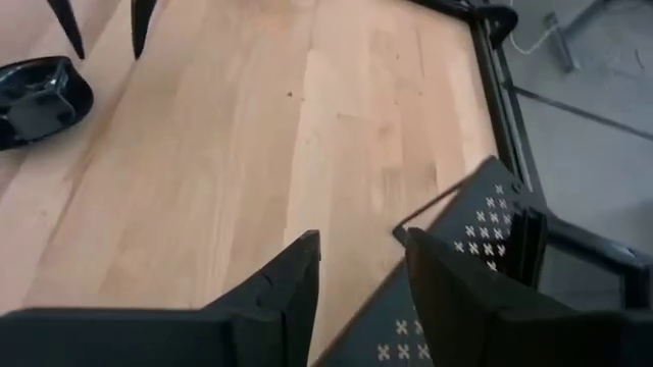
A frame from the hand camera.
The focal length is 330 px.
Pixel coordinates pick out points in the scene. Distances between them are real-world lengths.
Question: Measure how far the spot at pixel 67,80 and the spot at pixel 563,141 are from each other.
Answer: roughly 252 cm

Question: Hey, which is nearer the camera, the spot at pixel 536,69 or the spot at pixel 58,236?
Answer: the spot at pixel 58,236

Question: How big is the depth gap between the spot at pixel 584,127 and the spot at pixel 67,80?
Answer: roughly 195 cm

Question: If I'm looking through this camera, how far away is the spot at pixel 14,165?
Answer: roughly 28 cm

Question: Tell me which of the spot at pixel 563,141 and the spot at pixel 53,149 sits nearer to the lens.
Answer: the spot at pixel 53,149

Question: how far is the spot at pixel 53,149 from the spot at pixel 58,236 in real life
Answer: roughly 8 cm

